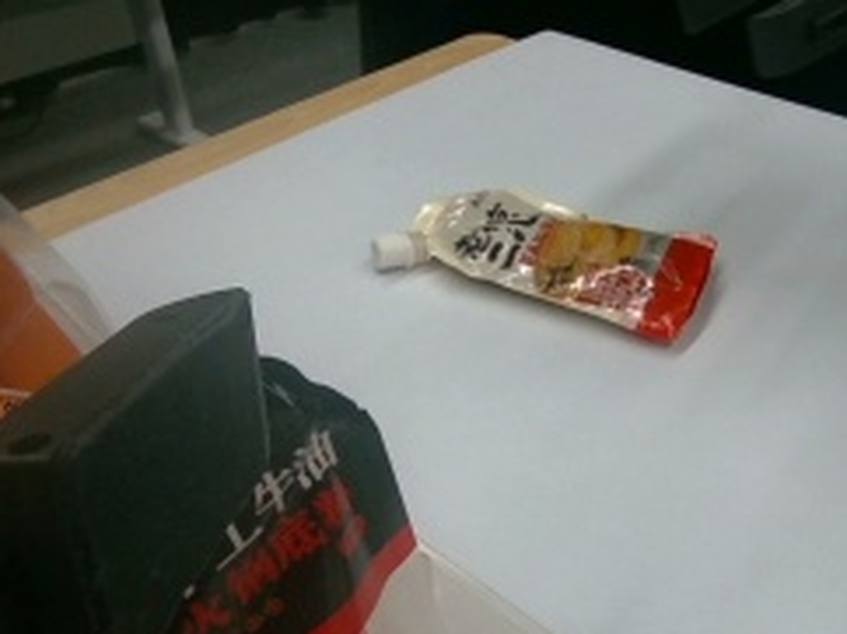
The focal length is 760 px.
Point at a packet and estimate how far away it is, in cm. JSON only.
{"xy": [621, 271], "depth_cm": 38.2}
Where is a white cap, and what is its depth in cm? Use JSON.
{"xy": [400, 250], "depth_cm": 39.3}
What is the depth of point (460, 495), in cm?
29.6
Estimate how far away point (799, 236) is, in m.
0.451
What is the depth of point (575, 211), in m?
0.459
